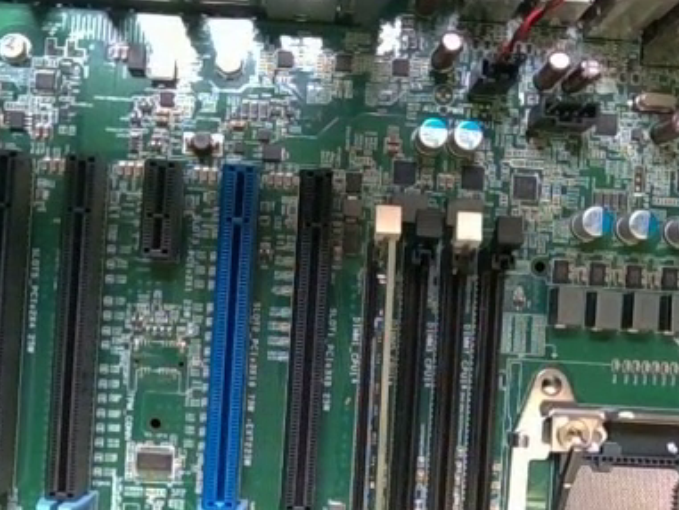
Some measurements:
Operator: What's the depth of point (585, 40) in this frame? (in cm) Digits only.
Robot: 20.4
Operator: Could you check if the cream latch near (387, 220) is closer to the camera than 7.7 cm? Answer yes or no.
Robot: No
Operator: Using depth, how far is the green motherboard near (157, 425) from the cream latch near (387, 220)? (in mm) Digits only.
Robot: 83
